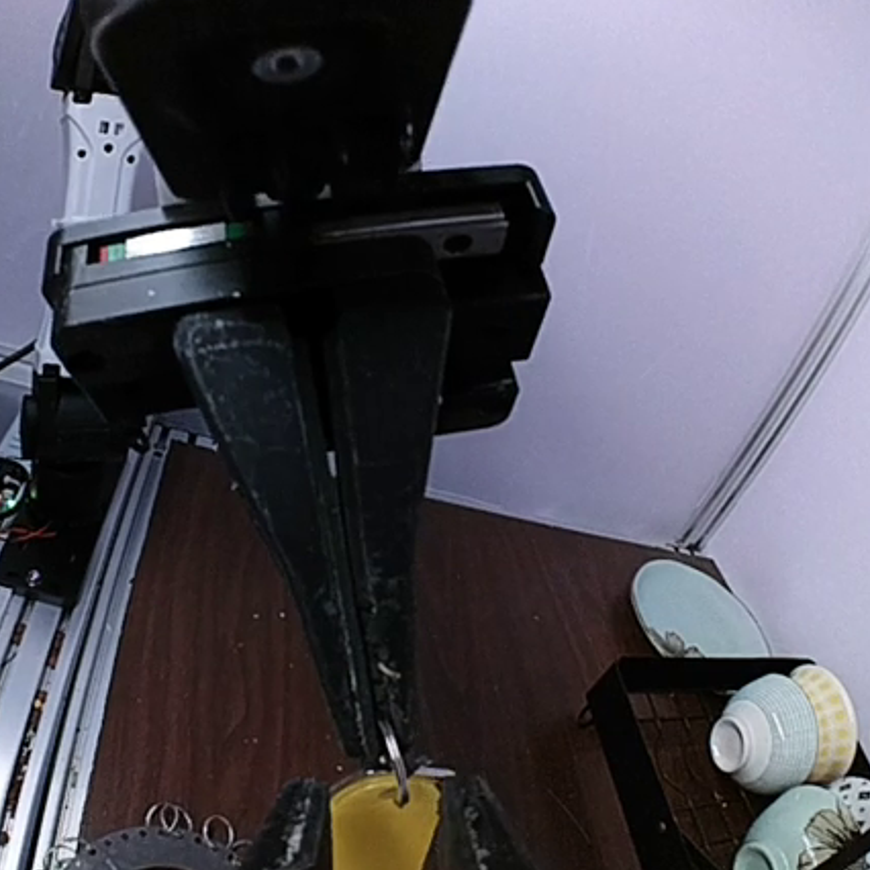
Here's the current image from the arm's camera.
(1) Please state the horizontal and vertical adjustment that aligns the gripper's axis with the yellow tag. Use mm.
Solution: right by 0 mm, then down by 22 mm
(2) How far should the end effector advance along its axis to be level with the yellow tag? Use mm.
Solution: 6 mm
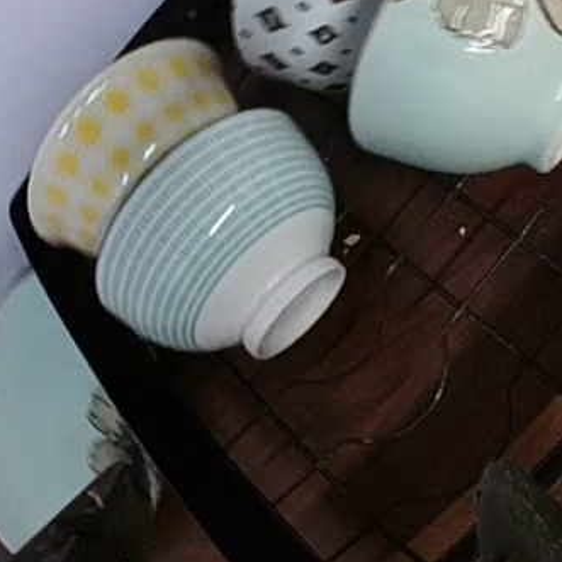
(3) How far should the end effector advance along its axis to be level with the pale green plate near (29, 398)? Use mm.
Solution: 179 mm
